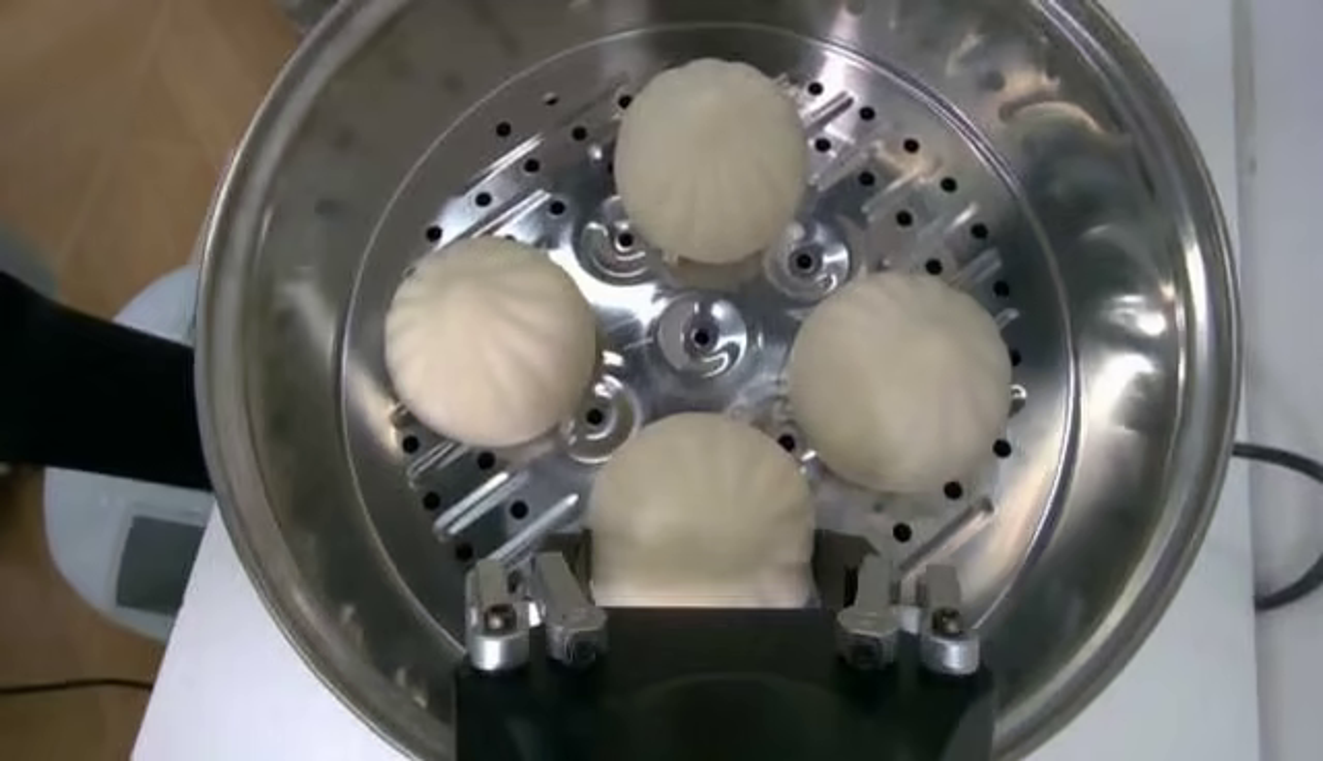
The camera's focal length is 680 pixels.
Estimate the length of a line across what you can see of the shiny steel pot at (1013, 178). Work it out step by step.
True size ≈ 28.6 cm
Opposite edges: (199, 378), (1237, 378)
Size in pixels = 1237 - 199 = 1038 px
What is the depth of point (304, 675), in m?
0.381
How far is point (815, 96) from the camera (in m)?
0.283
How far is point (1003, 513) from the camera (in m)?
0.234
